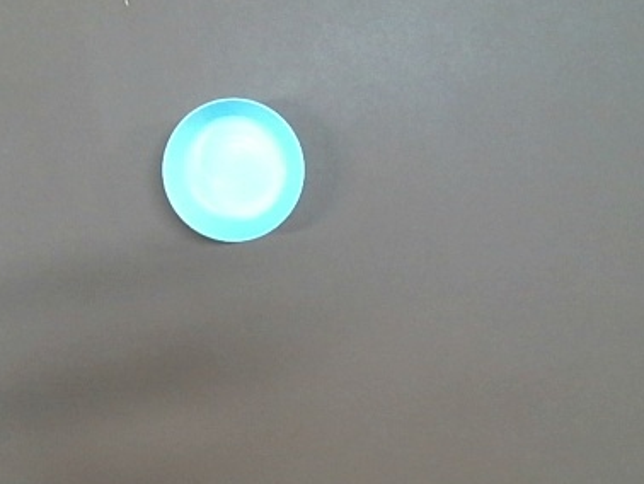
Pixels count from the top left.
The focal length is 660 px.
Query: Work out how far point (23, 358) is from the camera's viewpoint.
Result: Roughly 23.9 in.
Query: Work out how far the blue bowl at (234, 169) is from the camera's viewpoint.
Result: Roughly 23.1 in.
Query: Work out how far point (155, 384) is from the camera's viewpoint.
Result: Roughly 24.4 in.
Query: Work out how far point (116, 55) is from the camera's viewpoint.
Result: Roughly 22.6 in.
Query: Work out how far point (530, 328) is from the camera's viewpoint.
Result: Roughly 25.3 in.
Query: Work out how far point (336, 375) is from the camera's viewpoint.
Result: Roughly 24.9 in.
